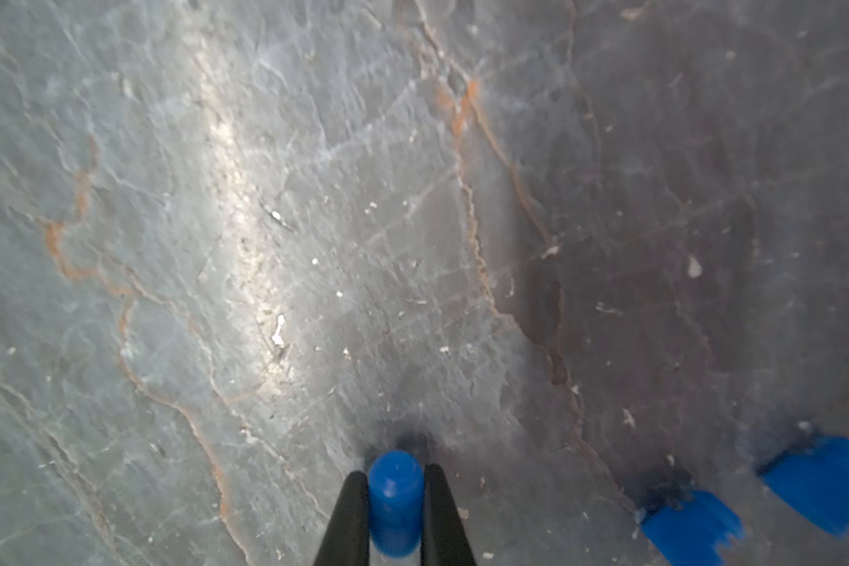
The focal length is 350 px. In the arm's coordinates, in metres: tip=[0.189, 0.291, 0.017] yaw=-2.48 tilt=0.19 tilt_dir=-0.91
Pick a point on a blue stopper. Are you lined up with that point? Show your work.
Blue stopper: at (395, 505)
Where the gripper would land: (387, 500)
Offset right in the image ≈ 0.001 m
Offset up in the image ≈ 0.008 m
Image right, in the arm's axes = (cos(yaw), sin(yaw)) = (cos(-2.48), sin(-2.48)) = (-0.789, -0.614)
Image up, in the arm's axes = (-sin(yaw), cos(yaw)) = (0.614, -0.789)
Move = offset right × image right + offset up × image up = 0.001 × (-0.789, -0.614) + 0.008 × (0.614, -0.789) = (0.004, -0.007) m
Target = tip + move = (0.189, 0.291) + (0.004, -0.007) = (0.193, 0.284) m
Length of the move = √(0.004² + (-0.007)²) = 0.008 m
Lined up (within 0.02 m)? 0.008 < 0.02, so yes
